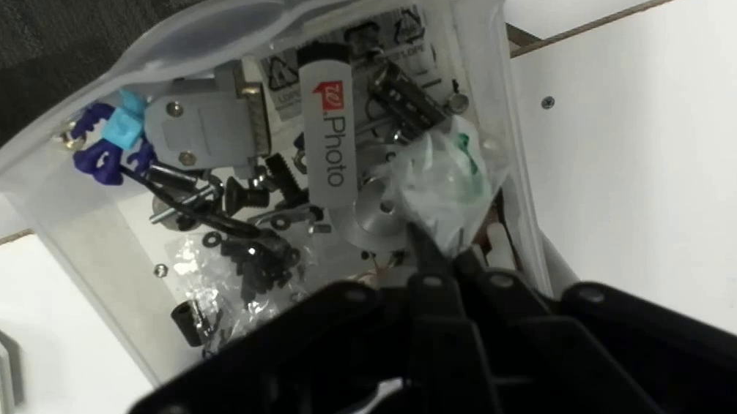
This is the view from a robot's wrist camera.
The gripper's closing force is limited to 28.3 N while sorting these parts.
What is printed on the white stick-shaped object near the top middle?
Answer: It has a red logo and the word "Photo" in dark letters.
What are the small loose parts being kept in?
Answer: They are in a translucent plastic bin.
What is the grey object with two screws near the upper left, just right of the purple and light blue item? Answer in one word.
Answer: Connector
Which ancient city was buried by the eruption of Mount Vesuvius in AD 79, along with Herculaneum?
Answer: Pompeii
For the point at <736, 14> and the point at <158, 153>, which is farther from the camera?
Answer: point at <736, 14>
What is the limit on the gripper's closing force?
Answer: 28.3 N
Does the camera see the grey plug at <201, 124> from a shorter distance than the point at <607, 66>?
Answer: Yes
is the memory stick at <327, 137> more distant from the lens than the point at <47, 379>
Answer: No
